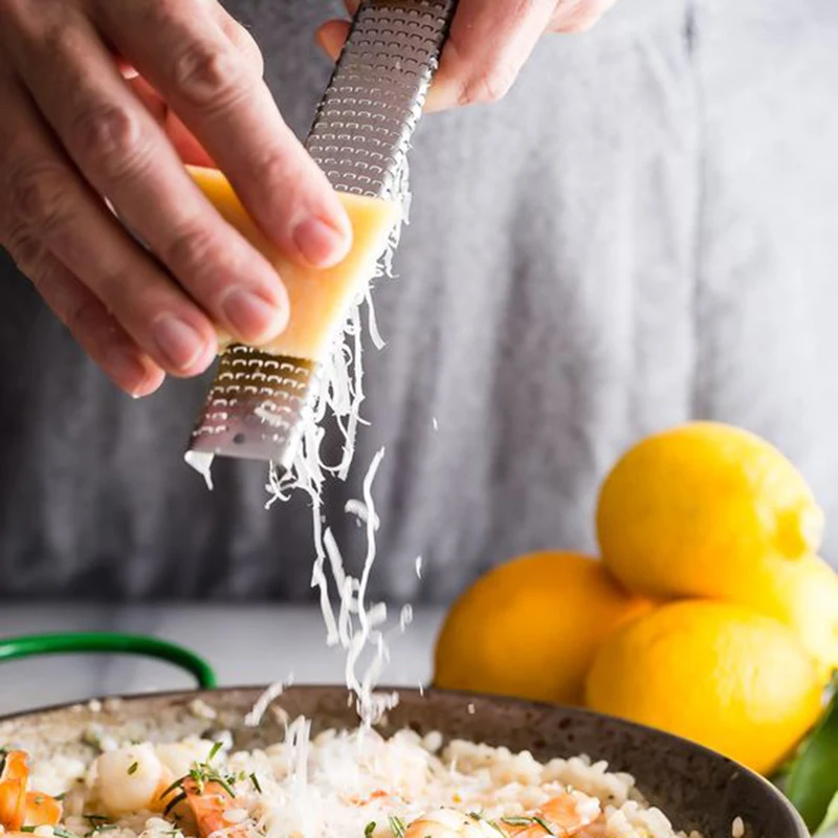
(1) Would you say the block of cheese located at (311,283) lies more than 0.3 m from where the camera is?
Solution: Yes.
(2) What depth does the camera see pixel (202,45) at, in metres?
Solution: 0.626
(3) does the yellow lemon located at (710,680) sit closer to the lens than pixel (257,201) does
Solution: No.
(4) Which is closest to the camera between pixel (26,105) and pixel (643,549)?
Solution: pixel (26,105)
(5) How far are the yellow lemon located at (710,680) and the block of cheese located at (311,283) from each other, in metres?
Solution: 0.246
